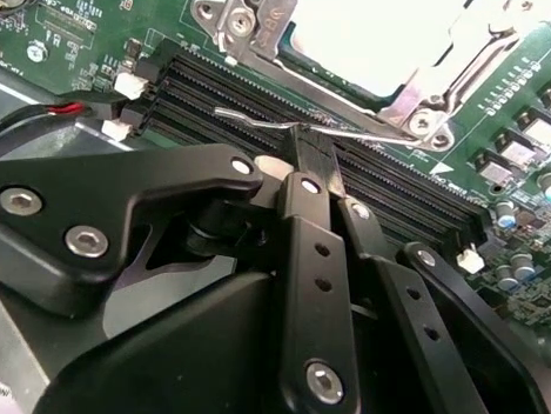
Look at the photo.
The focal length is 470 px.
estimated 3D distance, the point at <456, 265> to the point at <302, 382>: 138 mm
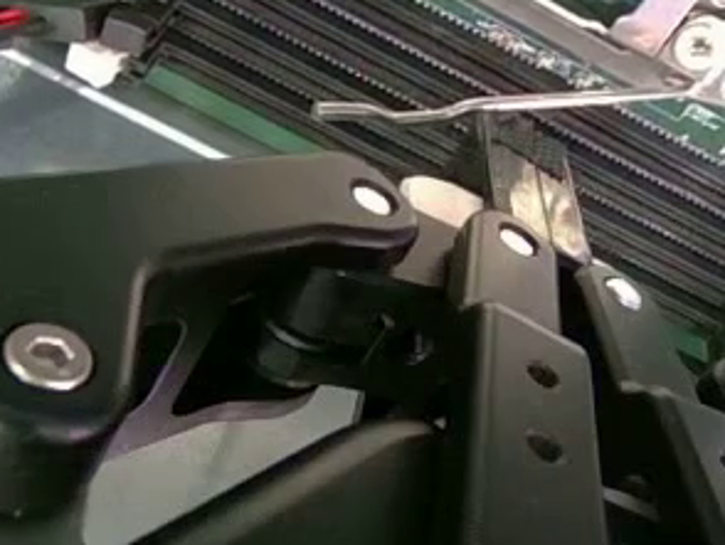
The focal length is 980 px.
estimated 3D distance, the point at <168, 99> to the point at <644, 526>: 143 mm
